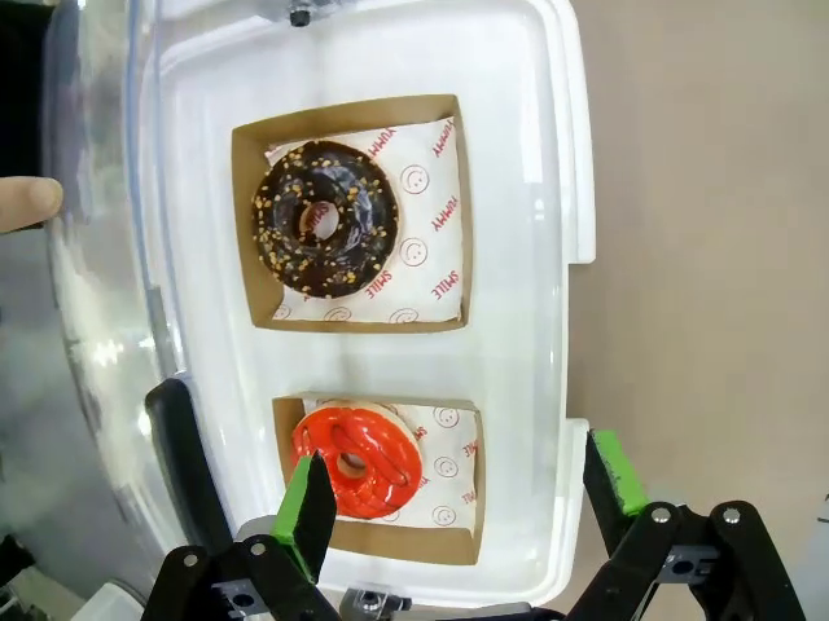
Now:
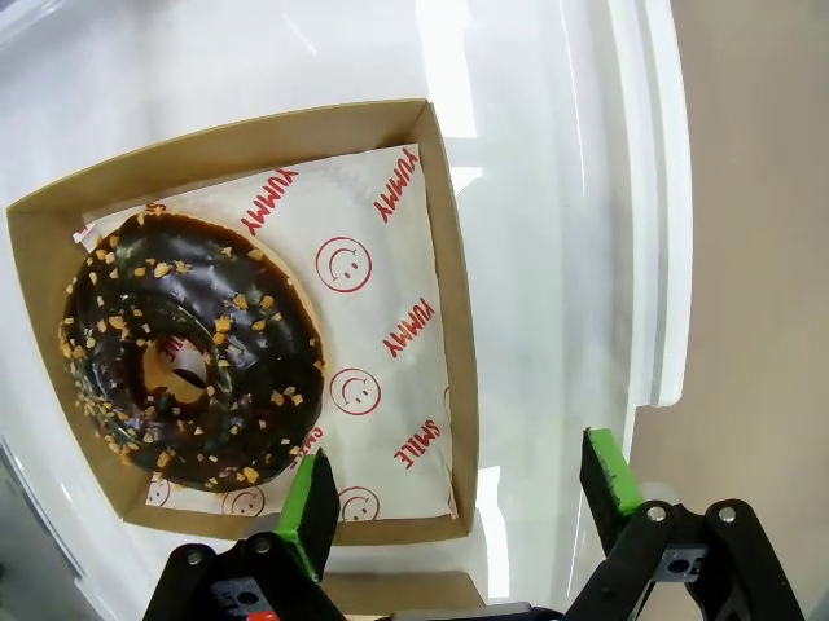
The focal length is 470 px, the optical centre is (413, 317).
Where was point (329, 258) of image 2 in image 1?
[408, 175]
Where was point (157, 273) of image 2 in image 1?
[324, 165]
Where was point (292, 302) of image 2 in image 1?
[387, 187]
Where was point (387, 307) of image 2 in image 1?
[435, 202]
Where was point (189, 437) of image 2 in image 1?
[322, 251]
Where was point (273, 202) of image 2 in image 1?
[382, 145]
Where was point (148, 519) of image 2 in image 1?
[272, 324]
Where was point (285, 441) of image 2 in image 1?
[373, 258]
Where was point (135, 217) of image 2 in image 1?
[312, 141]
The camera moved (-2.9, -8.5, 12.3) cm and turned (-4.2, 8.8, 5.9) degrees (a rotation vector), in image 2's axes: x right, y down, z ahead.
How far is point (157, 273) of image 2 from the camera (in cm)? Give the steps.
In image 1: (324, 165)
Lens distortion: too large to triangulate
Estimated depth ≈ 11.8 cm
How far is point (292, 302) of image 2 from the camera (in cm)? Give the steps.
In image 1: (387, 187)
Lens distortion: small
Without the rotation = (387, 187) rotated by (4.2, -8.8, -5.9) degrees = (296, 153)
Parallax in y = 153 - 302 = -149 px
Pixels from centre = 153 - 317 = -164 px
Depth = (focal length · move down - pixels from centre · move ahead) / parallax = (470 · (-8.5) - (-164) · 12.3) / (-149) = (-3995 - (-2017.2)) / (-149) = -1977.8 / (-149) = 13.3 cm
